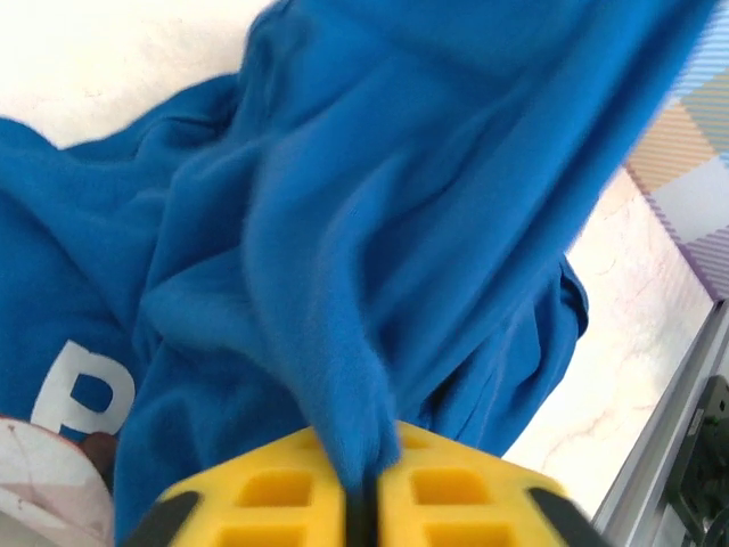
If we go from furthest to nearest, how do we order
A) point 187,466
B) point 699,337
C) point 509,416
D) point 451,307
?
point 699,337 → point 509,416 → point 187,466 → point 451,307

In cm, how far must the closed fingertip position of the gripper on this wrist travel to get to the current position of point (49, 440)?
10.6

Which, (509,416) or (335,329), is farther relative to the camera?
(509,416)

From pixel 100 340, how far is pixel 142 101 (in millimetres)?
132

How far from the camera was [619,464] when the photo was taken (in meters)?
0.316

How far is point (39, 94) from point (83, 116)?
1.9 cm

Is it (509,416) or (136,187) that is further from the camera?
(509,416)

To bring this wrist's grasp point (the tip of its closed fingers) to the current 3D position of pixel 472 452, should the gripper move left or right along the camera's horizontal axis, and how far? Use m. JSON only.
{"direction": "right", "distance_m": 0.018}

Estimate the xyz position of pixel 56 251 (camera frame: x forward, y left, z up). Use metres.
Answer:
(0.160, 0.109, 0.009)

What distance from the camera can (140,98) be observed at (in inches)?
8.99

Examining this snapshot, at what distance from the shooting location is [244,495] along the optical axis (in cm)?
7.0

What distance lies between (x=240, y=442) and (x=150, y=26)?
9.66 inches

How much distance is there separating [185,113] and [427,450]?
19.9cm

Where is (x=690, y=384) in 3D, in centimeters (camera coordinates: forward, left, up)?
(43.0, -32.3, -10.6)

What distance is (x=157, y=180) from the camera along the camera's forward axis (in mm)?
182

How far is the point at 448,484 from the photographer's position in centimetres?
7.2

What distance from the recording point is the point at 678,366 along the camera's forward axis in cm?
43.0

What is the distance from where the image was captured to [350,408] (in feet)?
0.218

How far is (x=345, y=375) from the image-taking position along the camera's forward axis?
0.223 ft

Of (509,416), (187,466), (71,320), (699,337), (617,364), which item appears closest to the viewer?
(187,466)

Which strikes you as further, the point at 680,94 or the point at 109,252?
the point at 680,94

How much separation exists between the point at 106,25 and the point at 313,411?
26.0cm

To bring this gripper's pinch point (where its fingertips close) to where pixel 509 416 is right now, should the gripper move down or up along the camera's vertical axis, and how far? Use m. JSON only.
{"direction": "down", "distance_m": 0.048}

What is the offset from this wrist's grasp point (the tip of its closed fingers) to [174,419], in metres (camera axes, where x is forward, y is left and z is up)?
(0.038, 0.055, -0.008)

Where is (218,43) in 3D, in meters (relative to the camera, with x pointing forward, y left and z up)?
(0.275, 0.087, 0.143)

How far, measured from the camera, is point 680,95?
58.2 centimetres

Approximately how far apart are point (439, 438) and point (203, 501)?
0.041 m
